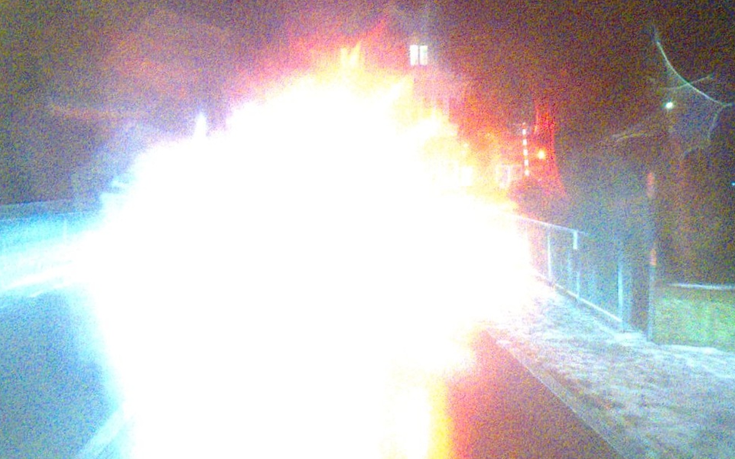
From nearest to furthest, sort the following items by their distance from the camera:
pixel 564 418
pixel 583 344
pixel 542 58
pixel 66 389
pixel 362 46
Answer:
pixel 564 418 → pixel 66 389 → pixel 583 344 → pixel 542 58 → pixel 362 46

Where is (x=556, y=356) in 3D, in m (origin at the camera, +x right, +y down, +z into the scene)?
(1.74, 1.11, 11.35)

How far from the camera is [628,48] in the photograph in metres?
32.0

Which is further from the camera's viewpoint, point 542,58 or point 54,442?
point 542,58

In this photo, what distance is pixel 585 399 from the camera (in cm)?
917

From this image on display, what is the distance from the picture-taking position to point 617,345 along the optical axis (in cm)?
1220

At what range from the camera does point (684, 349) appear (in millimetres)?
11691

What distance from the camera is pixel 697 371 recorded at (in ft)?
33.4

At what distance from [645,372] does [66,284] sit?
12903 millimetres

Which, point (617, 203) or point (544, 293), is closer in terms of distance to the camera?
point (544, 293)

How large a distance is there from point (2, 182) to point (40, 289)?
93.5ft

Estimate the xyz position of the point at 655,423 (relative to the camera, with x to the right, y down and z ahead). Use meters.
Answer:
(1.85, 1.18, 7.95)

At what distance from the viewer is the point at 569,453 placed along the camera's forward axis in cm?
740

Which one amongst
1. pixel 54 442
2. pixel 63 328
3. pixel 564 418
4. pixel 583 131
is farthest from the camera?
pixel 583 131

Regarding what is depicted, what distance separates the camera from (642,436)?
7870mm

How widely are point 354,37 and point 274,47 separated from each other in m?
4.96

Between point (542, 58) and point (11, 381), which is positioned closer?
point (11, 381)

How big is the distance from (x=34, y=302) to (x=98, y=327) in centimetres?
452

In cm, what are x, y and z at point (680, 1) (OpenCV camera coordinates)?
(836, -581, 3283)

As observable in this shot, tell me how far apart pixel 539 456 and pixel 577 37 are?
27.7 meters

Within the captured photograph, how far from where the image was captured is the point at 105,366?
11.0 m

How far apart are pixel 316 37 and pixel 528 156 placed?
26.4m

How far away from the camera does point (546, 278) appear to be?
19.1m
